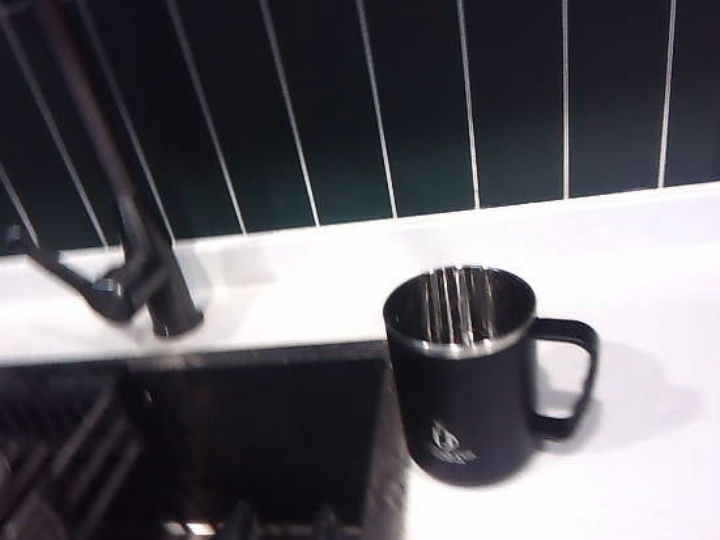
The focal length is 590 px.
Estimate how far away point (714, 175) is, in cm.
50.0
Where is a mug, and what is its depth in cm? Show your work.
Position in the image: (464, 327)
Endpoints: (479, 267), (516, 469)
Span in the image = √((516 - 479)² + (469 - 267)²) = 205 px
Actual span ≈ 12.2 cm
Distance from the camera = focal length · actual span / span in the image = 590 · 12.2 / 205 = 35.1 cm
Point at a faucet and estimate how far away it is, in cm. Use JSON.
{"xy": [148, 279], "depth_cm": 51.2}
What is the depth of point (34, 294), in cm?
67.3
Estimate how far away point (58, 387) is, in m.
0.517
